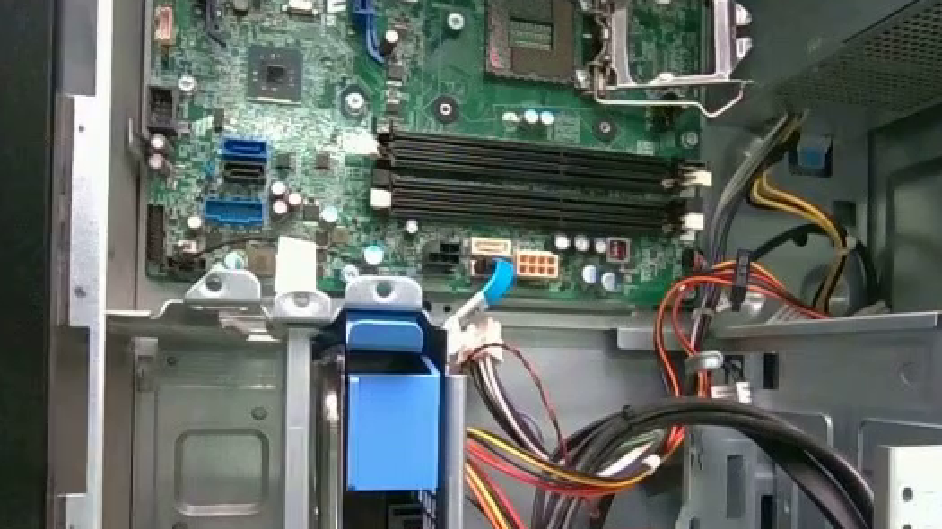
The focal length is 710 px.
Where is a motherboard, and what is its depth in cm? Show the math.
Position in the image: (368, 83)
Edges: (146, 112), (697, 112)
Size in the image = 697 - 146 = 551 px
Actual size ~ 24.3 cm
Distance from the camera = focal length * actual size / size in the image = 710 * 24.3 / 551 = 31.3 cm
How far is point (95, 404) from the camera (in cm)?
13.7
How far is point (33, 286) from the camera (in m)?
0.128
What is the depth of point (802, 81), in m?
0.302
